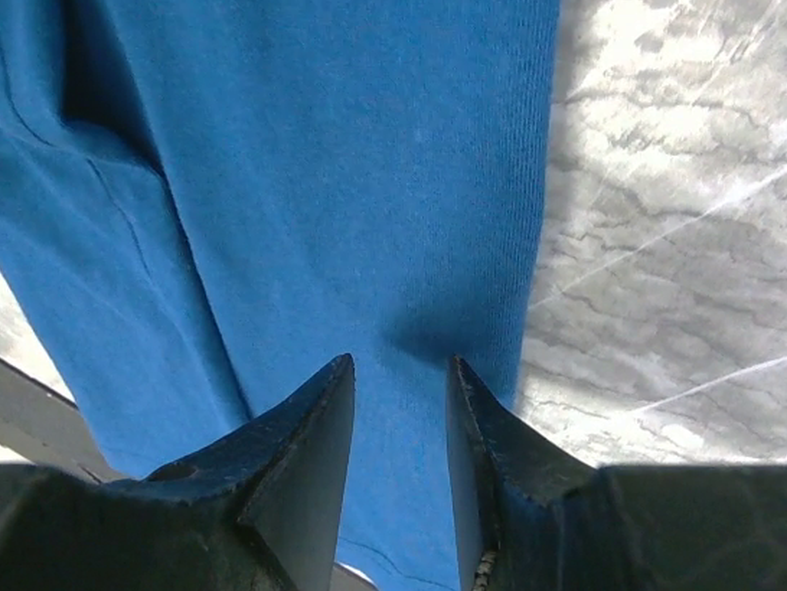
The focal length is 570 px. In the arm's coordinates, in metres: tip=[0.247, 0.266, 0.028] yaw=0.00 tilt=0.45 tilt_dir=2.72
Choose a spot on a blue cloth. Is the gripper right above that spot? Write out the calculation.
Blue cloth: at (235, 172)
Where the gripper would land: (416, 341)
Error right in the picture ≈ -0.054 m
Error up in the picture ≈ 0.040 m
Picture right, in the arm's axes = (cos(yaw), sin(yaw)) = (cos(0.00), sin(0.00)) = (1.000, 0.000)
Picture up, in the arm's axes = (-sin(yaw), cos(yaw)) = (0.000, 1.000)
Move = error right · picture right + error up · picture up = -0.054 · (1.000, 0.000) + 0.040 · (0.000, 1.000) = (-0.054, 0.040) m
Goal = tip + move = (0.247, 0.266) + (-0.054, 0.040) = (0.193, 0.306) m
Distance to move = √((-0.054)² + 0.040²) = 0.067 m
Lined up (within 0.02 m)? 0.067 ≥ 0.02, so no
